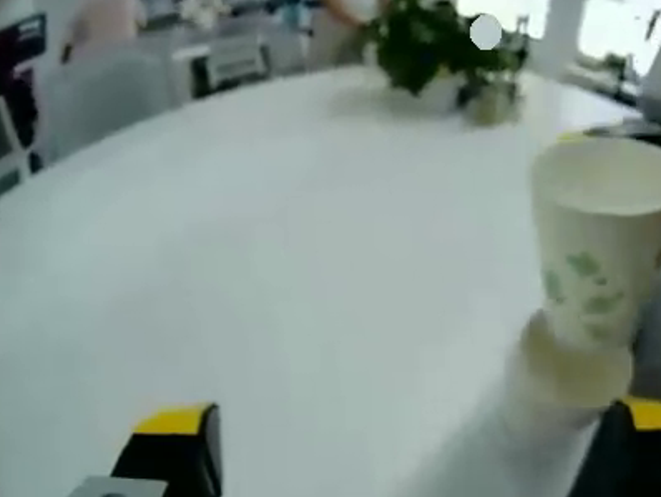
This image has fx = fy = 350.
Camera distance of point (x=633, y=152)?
around 10.0 cm
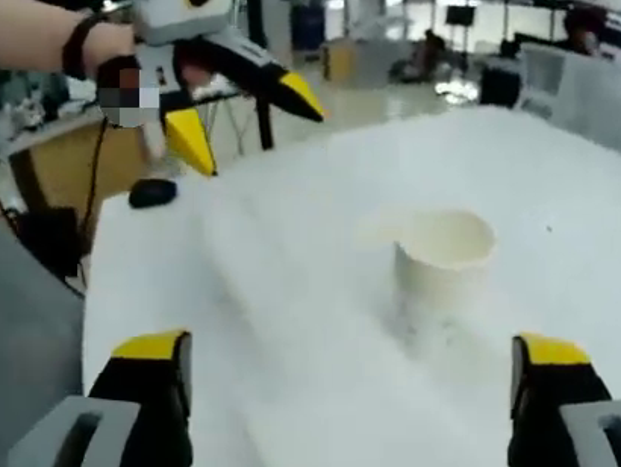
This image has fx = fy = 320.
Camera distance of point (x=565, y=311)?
around 25.9 cm
